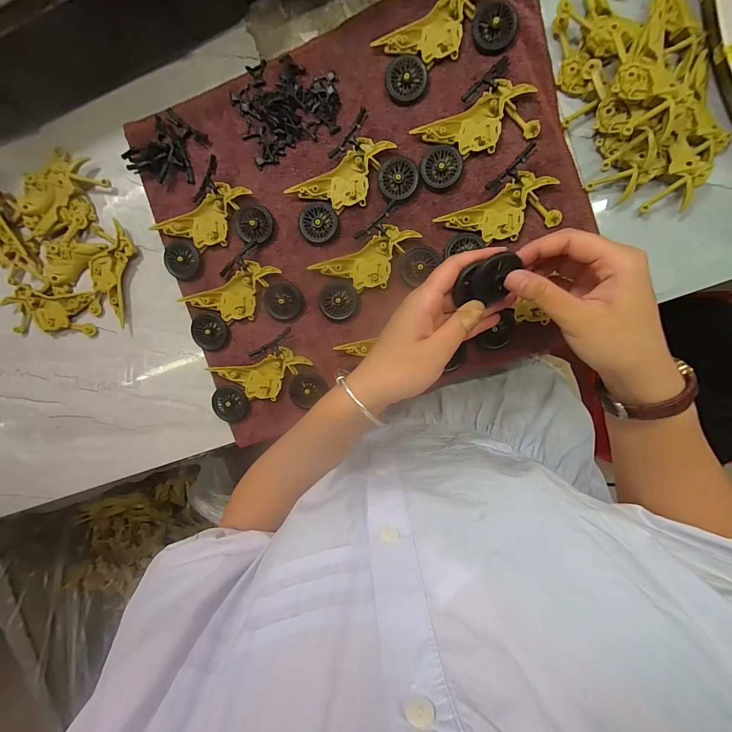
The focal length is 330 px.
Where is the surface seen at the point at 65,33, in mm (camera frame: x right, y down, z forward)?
(-313, -346, 348)

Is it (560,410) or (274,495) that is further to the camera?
(560,410)

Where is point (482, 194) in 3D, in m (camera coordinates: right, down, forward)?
(0.106, -0.156, 0.305)

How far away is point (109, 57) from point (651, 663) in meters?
0.70

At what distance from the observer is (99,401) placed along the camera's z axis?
1.222 ft

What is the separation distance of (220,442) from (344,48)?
399 mm

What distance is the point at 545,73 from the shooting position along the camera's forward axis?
0.29 meters

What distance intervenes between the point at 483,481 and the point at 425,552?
0.06 metres

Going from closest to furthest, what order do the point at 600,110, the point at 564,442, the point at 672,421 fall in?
1. the point at 672,421
2. the point at 600,110
3. the point at 564,442

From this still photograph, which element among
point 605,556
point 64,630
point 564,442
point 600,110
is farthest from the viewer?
point 64,630

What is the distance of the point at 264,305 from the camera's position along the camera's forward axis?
1.095 ft

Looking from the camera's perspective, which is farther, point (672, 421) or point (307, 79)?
point (307, 79)

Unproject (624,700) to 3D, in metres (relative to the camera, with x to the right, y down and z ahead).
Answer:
(0.099, 0.128, 0.128)

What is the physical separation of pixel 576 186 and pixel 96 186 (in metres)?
0.47

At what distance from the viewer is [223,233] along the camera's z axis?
0.33m

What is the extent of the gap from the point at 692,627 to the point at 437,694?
0.11 metres

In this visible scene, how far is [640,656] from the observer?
0.446 feet

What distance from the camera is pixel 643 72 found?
258 mm

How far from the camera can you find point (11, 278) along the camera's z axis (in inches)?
14.02

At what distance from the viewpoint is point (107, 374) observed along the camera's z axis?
1.205 feet

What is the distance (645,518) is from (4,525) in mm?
830

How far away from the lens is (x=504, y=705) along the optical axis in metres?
0.13

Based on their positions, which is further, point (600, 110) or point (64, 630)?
point (64, 630)
